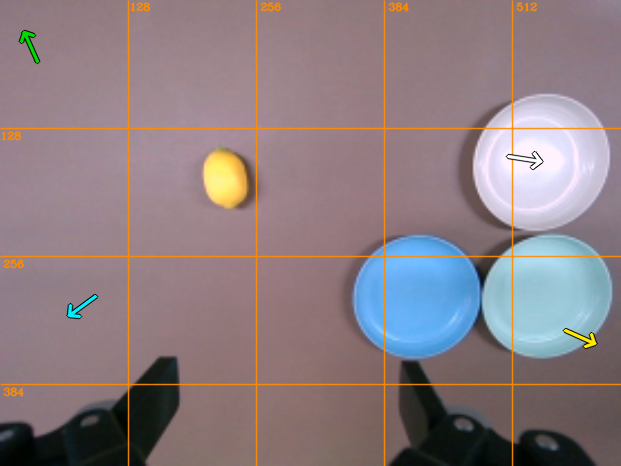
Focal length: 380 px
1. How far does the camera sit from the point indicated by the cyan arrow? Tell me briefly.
Close to 63.0 centimeters.
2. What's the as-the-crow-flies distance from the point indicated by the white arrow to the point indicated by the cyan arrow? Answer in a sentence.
It's about 80.0 centimeters.
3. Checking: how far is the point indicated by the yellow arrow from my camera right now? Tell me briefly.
About 61.2 centimeters from the camera.
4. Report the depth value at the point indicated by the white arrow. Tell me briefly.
Somewhere near 56.8 centimeters.
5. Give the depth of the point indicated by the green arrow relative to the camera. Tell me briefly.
Looks like 56.9 centimeters.
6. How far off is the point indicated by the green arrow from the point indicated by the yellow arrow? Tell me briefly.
Looks like 102.3 centimeters.
